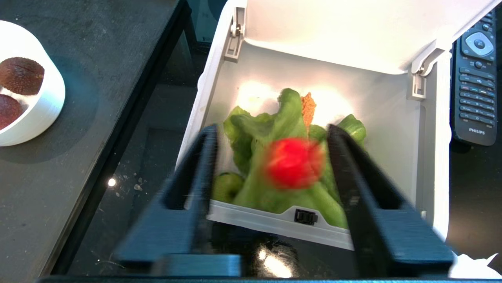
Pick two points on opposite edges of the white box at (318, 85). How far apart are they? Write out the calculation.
Real span ≈ 15.2 cm
Endpoints: (207, 61), (449, 115)
Apparent span = sqrt((449 - 207)^2 + (115 - 61)^2) = 248 px
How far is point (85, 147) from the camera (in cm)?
25.3
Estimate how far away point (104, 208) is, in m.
0.244
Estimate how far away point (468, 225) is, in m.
0.258
